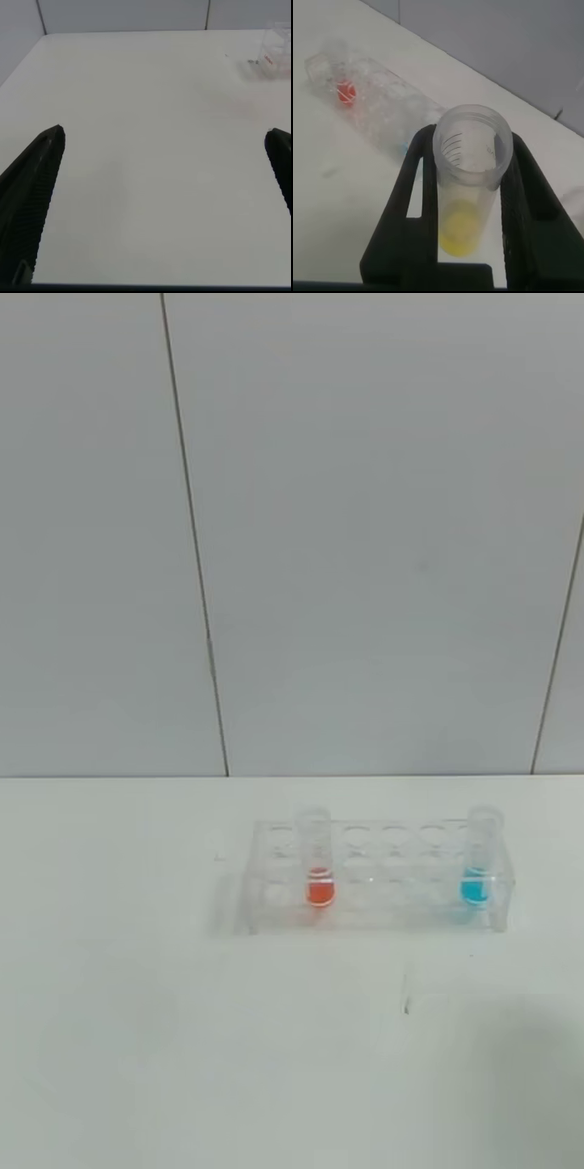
**Could you work out the distance between pixel <548, 254> and pixel <305, 86> (inches)? A rough figure will do.**
around 20 inches

**Is pixel <573, 187> further away from the camera than pixel <305, 86>? (Y/N)**
N

**Of pixel <400, 22> and pixel <352, 186>, which has the smaller depth?**
pixel <352, 186>

**How far away does pixel <378, 186> sit from the point where this was shot (inches)? A rough figure will do.**
around 15 inches

**Distance of pixel <403, 241> from the lens (inches)? A rough figure will do.**
around 3 inches

**Pixel <548, 254> — depth (inches)? A rough figure will do.**
around 3 inches

